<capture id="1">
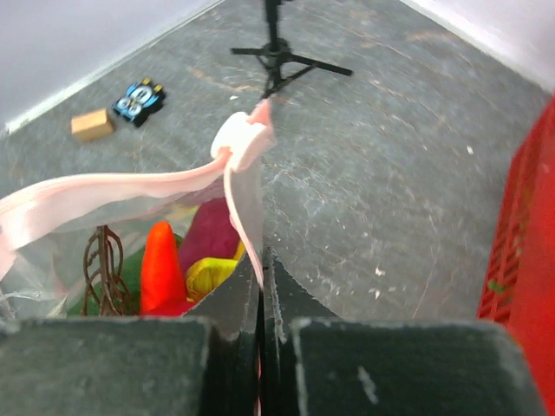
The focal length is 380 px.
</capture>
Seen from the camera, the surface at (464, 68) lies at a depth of 21.1 inches.
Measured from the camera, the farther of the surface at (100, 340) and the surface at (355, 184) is the surface at (355, 184).
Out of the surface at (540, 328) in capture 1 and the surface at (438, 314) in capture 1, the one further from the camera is the surface at (438, 314) in capture 1.
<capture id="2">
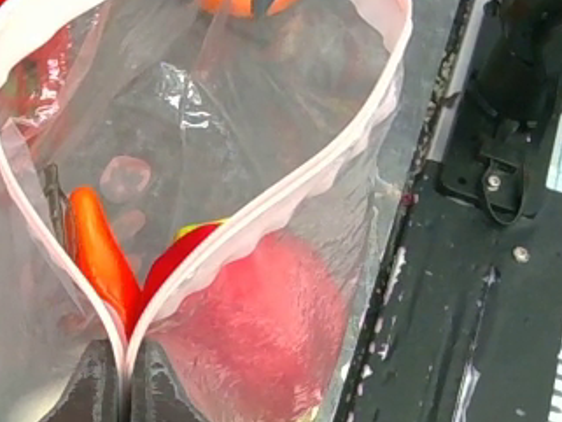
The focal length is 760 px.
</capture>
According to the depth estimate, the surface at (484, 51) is 25.0 inches from the camera.
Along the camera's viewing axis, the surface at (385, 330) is 19.9 inches out.
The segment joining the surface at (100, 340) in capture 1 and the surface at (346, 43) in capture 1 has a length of 24.0 inches.
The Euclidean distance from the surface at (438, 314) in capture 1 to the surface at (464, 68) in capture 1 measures 13.9 inches.
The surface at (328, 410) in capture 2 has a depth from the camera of 18.7 inches.
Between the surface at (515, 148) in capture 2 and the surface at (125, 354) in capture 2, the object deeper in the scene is the surface at (515, 148) in capture 2.
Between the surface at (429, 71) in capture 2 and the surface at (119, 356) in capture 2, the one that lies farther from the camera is the surface at (429, 71) in capture 2.
